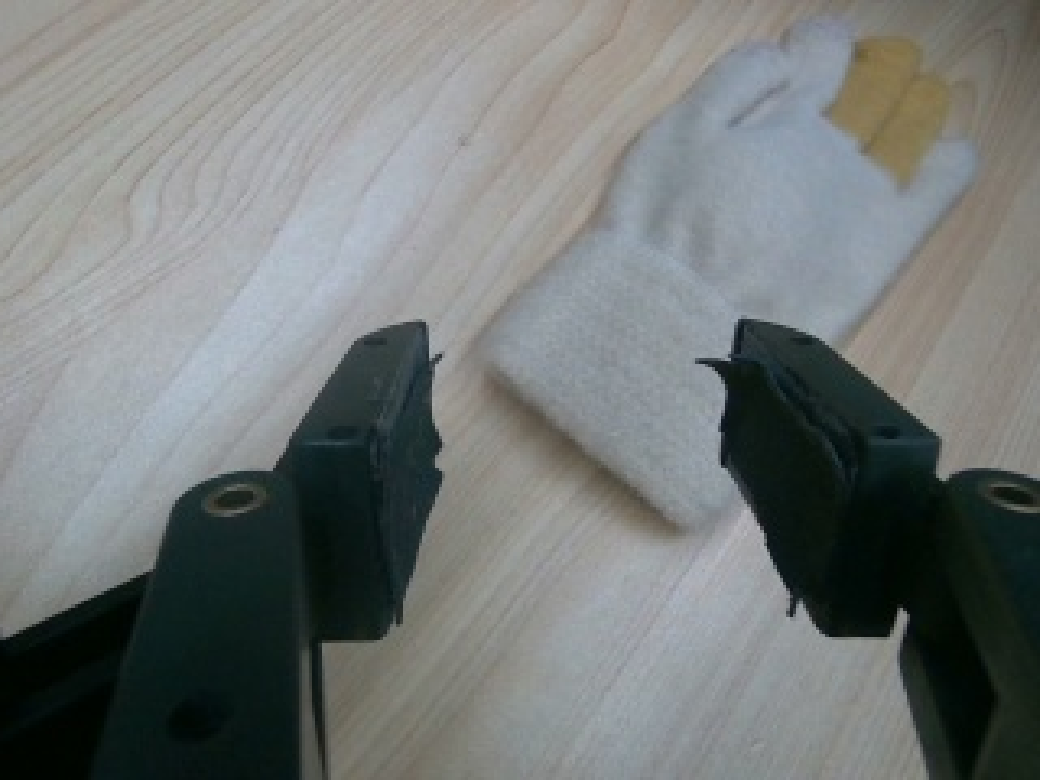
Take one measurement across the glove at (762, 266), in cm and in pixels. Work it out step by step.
Physical span ≈ 8.3 cm
Opposite edges: (626, 160), (846, 332)
Span in pixels = √((846 - 626)² + (332 - 160)²) = 279 px
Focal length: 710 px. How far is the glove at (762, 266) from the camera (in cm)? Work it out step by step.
Distance = focal length · physical span / span in pixels = 710 · 8.3 / 279 = 21.1 cm
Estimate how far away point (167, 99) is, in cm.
19.7
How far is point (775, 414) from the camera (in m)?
0.092
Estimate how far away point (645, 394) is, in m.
0.178
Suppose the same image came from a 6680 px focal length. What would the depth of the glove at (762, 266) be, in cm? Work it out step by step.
Distance = focal length · physical span / span in pixels = 6680 · 8.3 / 279 = 198.7 cm
